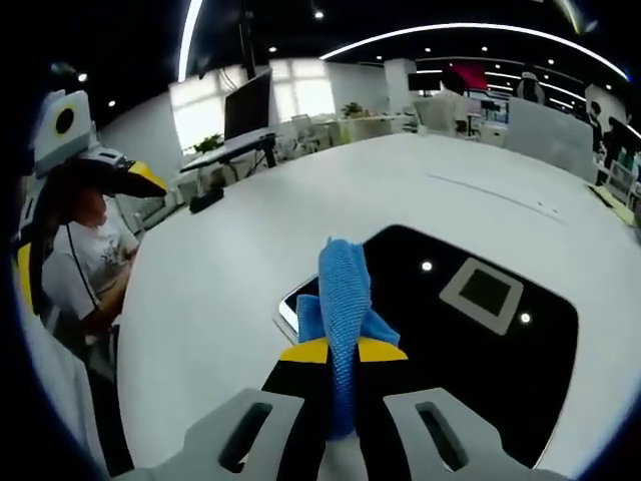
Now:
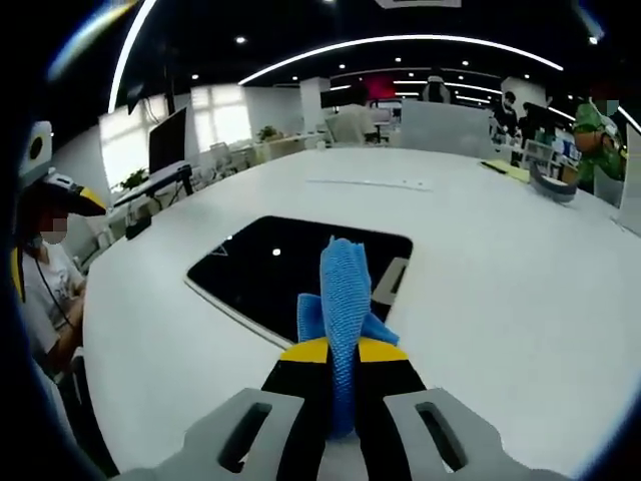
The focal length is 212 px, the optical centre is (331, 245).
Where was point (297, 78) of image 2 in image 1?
[382, 58]
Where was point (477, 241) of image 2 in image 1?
out of view
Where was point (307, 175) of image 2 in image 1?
[423, 166]
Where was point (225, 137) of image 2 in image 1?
[308, 110]
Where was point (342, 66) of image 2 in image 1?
[427, 50]
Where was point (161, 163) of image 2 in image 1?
[239, 130]
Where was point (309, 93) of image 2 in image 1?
[395, 74]
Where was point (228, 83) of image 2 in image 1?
[310, 57]
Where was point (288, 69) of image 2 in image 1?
[372, 48]
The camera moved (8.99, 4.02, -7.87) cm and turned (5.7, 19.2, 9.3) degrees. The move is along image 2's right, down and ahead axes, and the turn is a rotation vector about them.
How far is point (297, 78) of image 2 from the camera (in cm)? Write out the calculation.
Same point in image 1: (382, 58)
Lens distortion: too large to triangulate
Depth by eye ≈ 476.4 cm
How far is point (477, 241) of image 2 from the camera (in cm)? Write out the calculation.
Same point in image 1: out of view, so can't triangulate
Depth by eye ≈ 21.3 cm
